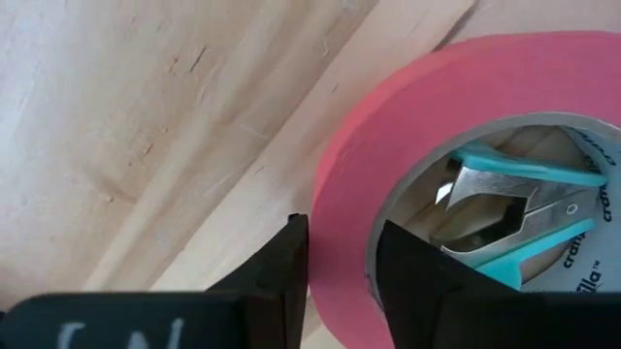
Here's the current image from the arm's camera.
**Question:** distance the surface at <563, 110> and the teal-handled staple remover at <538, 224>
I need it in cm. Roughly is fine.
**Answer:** It comes to 5 cm.

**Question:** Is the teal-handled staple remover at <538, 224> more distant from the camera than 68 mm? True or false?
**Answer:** true

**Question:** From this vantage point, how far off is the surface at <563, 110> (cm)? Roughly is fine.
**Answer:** 7 cm.

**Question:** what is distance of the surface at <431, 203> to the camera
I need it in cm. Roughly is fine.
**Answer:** Roughly 11 cm.

